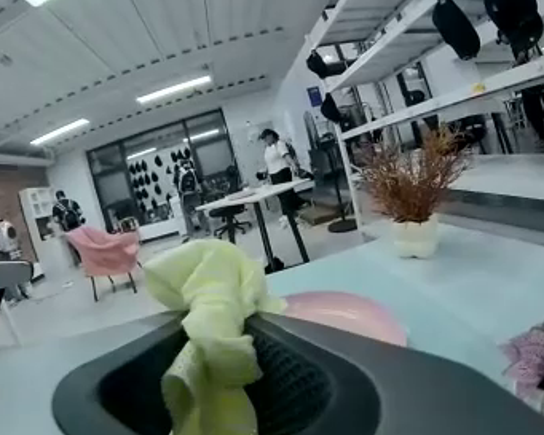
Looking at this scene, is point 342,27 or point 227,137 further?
point 227,137

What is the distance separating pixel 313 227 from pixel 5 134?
17.037ft

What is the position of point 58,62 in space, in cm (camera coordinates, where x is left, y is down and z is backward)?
(246.1, -181.7, -175.1)

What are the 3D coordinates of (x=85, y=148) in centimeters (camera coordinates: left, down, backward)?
(369.0, -132.3, -372.6)

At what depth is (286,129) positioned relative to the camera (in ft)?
15.228

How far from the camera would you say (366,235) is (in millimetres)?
2284

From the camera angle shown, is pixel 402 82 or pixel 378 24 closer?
pixel 378 24

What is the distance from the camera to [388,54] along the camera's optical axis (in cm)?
134.9

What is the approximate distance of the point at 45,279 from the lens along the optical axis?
3252 mm

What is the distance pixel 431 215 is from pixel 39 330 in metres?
3.044

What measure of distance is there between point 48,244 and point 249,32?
5.326m

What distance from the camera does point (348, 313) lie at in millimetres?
385

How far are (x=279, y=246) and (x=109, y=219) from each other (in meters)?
3.422

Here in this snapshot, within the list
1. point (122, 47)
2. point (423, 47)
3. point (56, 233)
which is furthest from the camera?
point (56, 233)

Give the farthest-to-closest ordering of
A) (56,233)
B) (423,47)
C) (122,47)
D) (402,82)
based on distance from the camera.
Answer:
(402,82)
(56,233)
(122,47)
(423,47)

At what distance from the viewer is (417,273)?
0.452m

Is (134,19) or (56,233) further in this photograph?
(56,233)

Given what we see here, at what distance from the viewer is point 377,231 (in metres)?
1.989

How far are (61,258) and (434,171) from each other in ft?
18.356

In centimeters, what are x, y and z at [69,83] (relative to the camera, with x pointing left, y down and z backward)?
(274.7, -184.0, -223.9)

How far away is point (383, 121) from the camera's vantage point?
1455mm

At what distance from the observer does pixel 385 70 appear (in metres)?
1.710

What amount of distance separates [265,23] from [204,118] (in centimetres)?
207.5
